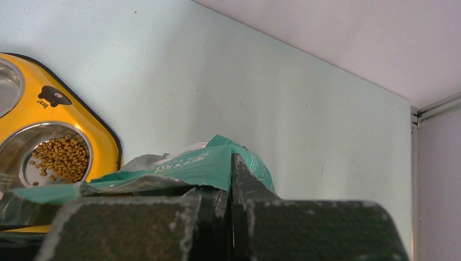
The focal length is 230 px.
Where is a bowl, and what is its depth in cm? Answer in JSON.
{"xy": [19, 176], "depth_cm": 38.3}
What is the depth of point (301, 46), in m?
0.647
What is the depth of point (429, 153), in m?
0.650
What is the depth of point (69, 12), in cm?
52.5
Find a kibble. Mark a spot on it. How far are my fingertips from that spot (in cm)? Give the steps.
Where the fingertips would meet: at (231, 158), depth ~ 14.9 cm
Kibble: at (61, 153), depth ~ 40.4 cm
Ahead = object depth - fingertip depth = 40.4 - 14.9 = 25.5 cm
Right of the fingertips ~ -29.7 cm
Down from the fingertips ~ 2.1 cm
Distance = sqrt(ahead**2 + right**2 + down**2) = sqrt(25.5**2 + (-29.7)**2 + 2.1**2) = 39.2 cm
